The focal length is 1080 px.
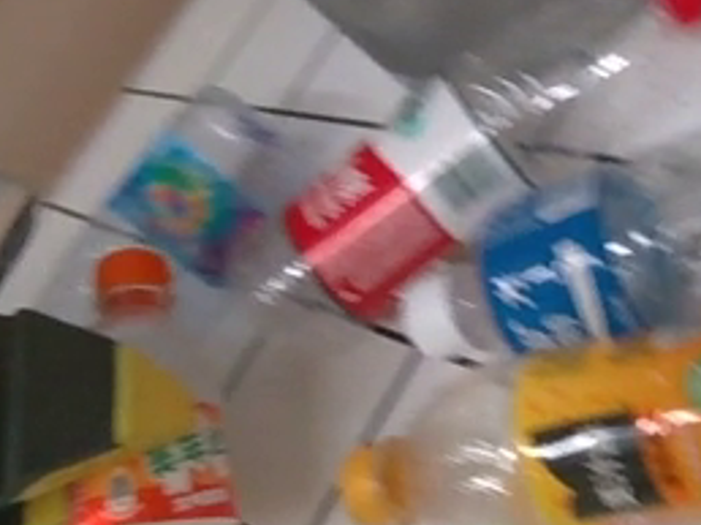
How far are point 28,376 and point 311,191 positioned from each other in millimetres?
145

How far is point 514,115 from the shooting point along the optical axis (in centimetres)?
42.2

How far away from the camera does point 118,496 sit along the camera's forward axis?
0.362m

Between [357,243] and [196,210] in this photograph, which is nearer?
[357,243]

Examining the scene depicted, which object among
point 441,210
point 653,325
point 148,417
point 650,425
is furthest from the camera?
point 441,210

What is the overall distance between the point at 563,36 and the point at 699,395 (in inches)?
8.14

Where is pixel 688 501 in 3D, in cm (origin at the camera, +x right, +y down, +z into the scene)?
(9.1, 6.4, 28.8)

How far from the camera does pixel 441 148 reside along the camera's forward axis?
410 millimetres

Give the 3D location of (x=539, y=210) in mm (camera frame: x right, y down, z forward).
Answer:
(62, -17, 348)

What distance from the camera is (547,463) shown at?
302 mm

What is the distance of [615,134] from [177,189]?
0.209m

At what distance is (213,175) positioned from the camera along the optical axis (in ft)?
1.706

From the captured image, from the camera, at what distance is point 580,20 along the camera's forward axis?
0.444 m

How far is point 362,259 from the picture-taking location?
0.423 m

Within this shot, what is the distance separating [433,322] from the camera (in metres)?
0.383

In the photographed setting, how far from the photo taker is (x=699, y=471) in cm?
28.2

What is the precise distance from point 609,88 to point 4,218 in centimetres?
24.7

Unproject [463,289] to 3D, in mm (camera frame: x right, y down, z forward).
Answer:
(39, 9, 370)

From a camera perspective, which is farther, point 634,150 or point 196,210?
point 196,210

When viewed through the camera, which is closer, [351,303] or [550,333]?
[550,333]

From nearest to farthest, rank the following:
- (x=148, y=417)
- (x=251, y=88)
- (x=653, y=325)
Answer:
(x=653, y=325)
(x=148, y=417)
(x=251, y=88)

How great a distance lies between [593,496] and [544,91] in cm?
19.5

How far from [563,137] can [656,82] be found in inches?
1.71
